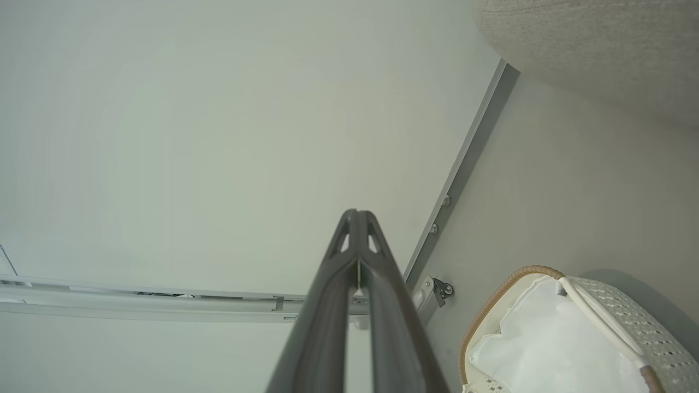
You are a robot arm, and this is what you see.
Q: Find the distance between the basket at pixel (493, 298) and the spot at (310, 28). Measure in centimeters. No need to be exact.
A: approx 60 cm
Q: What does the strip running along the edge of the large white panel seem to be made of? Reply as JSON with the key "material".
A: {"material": "metal"}
Q: In the actual world, the spot at (447, 218) is how far from the spot at (181, 101) in centimeters? No need to be exact.
A: roughly 77 cm
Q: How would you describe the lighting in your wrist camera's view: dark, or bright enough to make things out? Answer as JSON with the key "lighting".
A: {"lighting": "bright enough to make things out"}
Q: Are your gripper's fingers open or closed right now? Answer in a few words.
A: Closed, tips together
